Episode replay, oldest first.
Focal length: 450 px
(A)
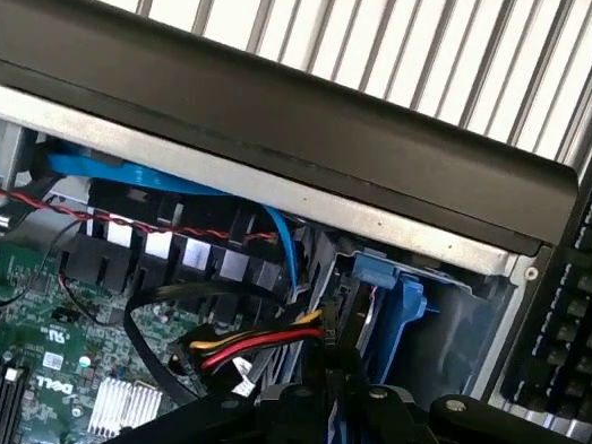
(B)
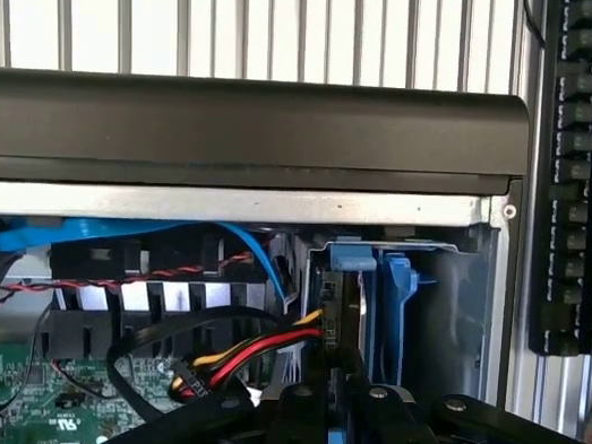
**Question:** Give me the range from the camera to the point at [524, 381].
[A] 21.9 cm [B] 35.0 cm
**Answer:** [B]

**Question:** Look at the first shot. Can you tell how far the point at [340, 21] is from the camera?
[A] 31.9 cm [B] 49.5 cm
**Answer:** [A]

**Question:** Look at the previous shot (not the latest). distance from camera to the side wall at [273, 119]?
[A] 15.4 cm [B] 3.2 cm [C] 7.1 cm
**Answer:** [A]

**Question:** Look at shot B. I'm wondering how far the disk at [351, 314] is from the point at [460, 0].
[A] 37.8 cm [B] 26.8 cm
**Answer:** [B]

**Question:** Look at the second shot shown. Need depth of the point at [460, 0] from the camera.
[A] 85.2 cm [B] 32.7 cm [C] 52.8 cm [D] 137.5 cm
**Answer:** [B]

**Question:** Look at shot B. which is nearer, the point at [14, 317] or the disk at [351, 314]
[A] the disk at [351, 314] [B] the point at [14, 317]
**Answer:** [A]

